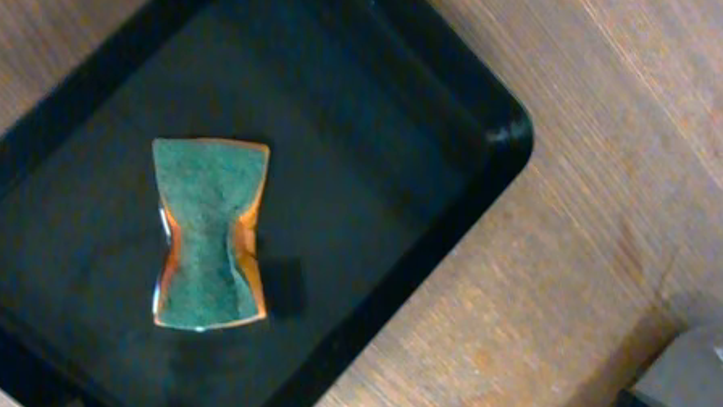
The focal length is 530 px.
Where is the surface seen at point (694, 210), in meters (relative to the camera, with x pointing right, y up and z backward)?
(0.230, -0.005, -0.362)

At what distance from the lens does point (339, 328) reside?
0.295 metres

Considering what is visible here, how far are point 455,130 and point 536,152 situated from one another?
0.058m

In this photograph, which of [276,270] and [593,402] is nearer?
[276,270]

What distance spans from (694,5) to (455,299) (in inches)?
10.40

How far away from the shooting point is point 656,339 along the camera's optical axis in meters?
0.350

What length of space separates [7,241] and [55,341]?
0.183 ft

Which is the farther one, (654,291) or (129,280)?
(654,291)

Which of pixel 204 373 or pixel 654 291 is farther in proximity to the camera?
pixel 654 291

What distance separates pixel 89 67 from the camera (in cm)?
24.4

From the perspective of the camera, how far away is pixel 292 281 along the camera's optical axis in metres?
0.291

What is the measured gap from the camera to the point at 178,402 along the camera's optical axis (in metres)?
0.273

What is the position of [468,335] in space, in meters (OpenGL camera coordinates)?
(0.066, -0.081, -0.318)

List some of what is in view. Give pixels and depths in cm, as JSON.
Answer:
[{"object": "green sponge", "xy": [210, 236], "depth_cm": 25.3}, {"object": "small black tray", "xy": [368, 155], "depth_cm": 30.5}]

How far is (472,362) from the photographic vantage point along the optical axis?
0.317 meters

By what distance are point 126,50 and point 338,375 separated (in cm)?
19.3

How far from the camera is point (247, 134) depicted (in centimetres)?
28.9

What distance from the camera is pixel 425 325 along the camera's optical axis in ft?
1.021
